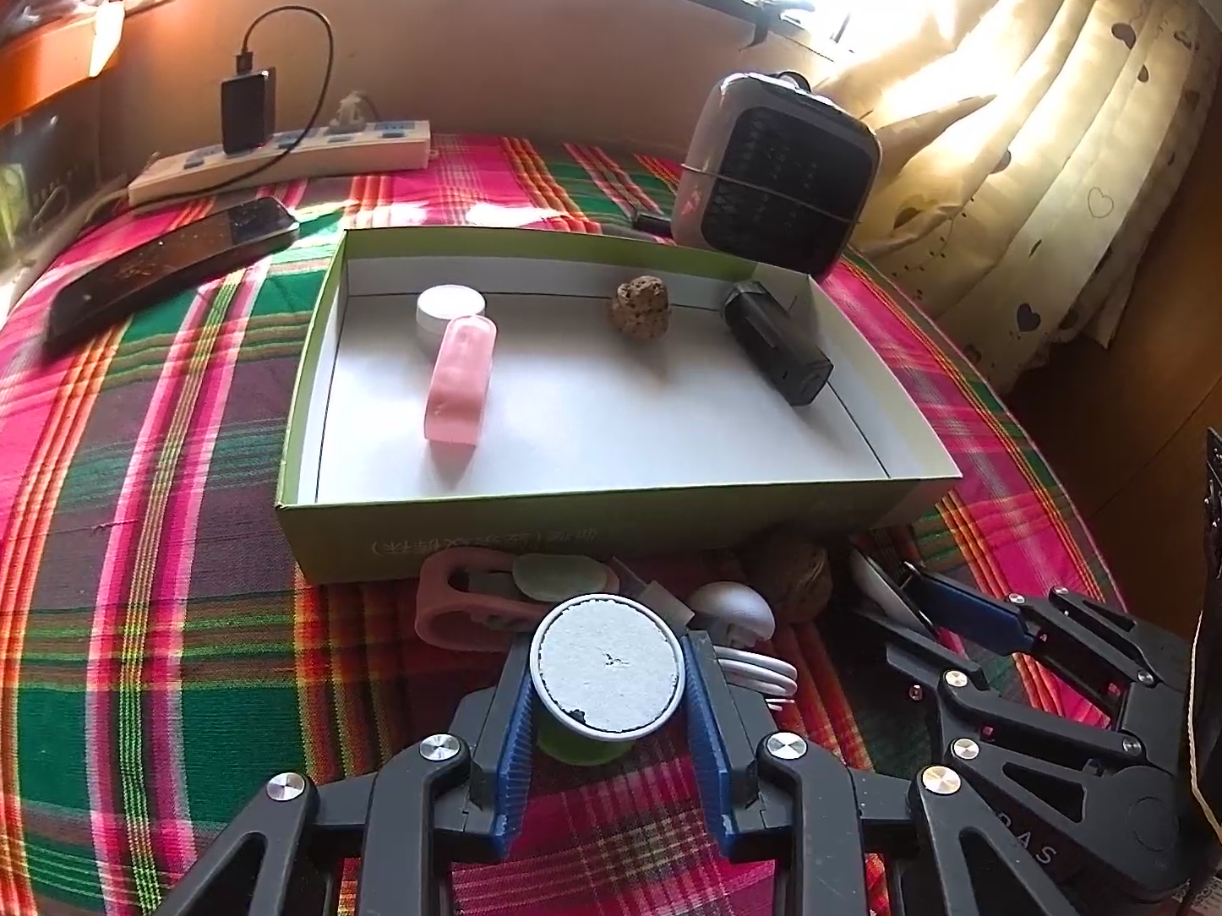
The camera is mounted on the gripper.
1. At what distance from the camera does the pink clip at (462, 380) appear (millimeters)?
approx. 152 millimeters
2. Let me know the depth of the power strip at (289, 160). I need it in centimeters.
approx. 25.8 centimeters
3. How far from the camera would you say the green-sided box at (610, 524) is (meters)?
approx. 0.137 meters
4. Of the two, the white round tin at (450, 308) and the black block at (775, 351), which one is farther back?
the black block
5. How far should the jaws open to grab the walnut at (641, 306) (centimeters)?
approx. 2.6 centimeters
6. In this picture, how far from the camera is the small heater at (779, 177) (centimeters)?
approx. 24.5 centimeters
